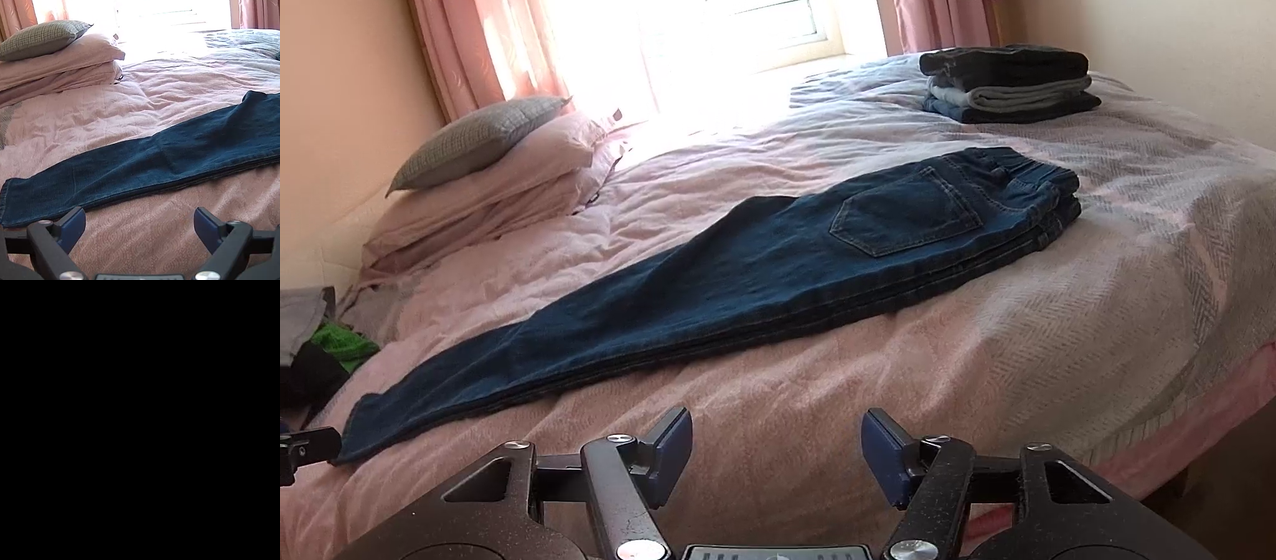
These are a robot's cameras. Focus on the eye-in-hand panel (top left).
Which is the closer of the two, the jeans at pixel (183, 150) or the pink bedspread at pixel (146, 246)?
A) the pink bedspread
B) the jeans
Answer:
A) the pink bedspread
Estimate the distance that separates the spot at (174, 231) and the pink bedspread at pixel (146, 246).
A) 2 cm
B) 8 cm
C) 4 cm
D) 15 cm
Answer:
C) 4 cm
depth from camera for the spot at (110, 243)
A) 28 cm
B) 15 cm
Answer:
A) 28 cm
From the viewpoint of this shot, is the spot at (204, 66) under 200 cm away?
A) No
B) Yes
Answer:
B) Yes
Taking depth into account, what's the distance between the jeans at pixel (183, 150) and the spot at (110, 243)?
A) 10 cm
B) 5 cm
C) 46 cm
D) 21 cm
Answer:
D) 21 cm
